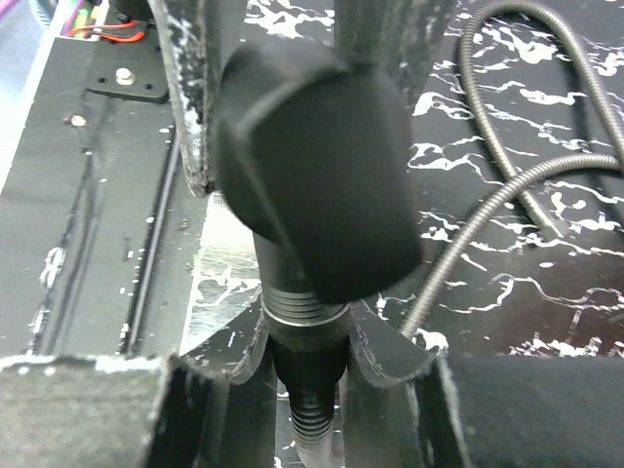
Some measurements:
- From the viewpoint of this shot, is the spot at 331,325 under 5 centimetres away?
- No.
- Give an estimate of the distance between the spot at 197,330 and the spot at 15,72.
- Estimated: 27.7 centimetres.
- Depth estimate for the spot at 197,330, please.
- I'd say 28.9 centimetres.
